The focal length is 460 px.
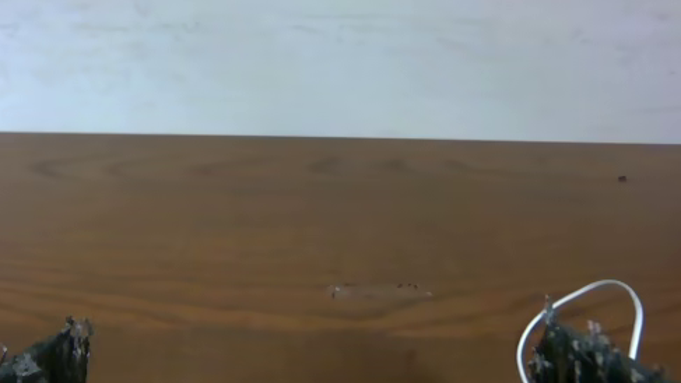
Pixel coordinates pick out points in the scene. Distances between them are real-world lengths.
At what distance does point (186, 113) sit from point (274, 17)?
0.547ft

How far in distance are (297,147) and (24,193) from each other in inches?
12.39

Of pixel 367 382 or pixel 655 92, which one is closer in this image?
pixel 367 382

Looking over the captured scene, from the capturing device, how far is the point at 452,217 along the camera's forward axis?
462 millimetres

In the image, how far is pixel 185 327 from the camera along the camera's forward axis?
311 mm

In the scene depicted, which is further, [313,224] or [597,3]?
[597,3]

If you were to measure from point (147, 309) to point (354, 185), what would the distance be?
26.1cm

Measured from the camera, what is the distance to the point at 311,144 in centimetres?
59.1

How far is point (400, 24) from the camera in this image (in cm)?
53.3

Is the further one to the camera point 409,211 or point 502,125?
point 502,125

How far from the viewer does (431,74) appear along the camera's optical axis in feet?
1.845

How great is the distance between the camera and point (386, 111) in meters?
0.584

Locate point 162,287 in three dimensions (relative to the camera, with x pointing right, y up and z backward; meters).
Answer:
(-0.141, -0.076, -0.345)

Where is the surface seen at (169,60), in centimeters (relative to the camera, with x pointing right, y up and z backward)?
(-21.0, 16.0, -54.3)

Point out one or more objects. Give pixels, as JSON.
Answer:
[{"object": "white cable", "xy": [638, 322]}]

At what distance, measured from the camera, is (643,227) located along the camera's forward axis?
466 mm

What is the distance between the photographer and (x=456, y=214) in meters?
0.465

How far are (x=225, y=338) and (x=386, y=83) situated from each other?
0.374 m
